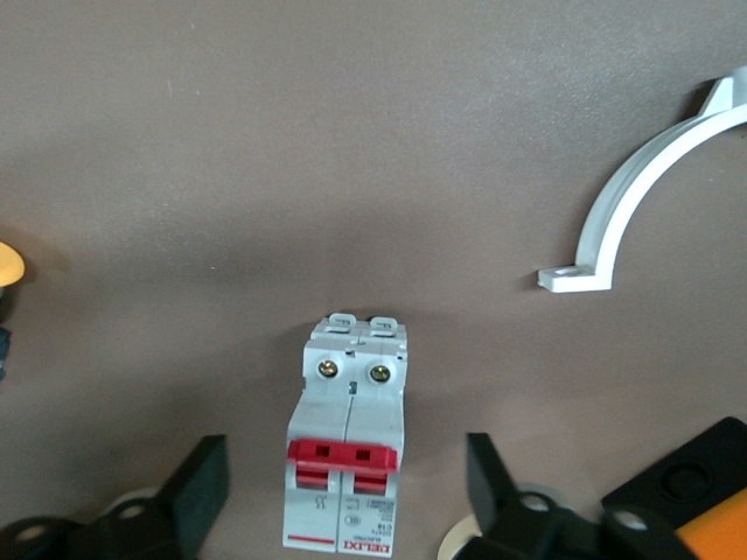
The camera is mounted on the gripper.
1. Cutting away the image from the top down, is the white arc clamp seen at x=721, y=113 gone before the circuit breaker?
yes
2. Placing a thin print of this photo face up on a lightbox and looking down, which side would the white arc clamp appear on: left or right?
right
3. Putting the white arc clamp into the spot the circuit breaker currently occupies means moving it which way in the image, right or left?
left
